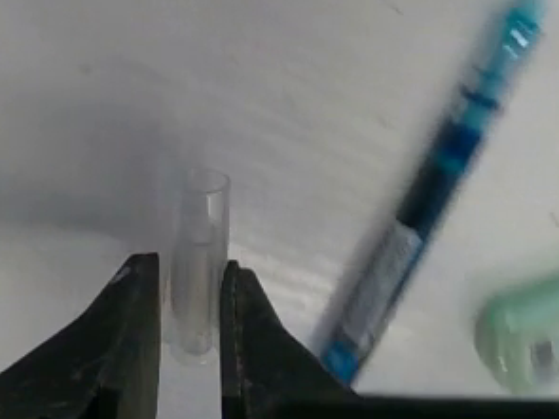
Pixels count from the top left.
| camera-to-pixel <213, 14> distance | 144mm |
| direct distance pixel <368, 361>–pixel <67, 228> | 83mm |
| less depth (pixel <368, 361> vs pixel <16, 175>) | pixel <16, 175> |
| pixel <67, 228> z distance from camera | 153mm |
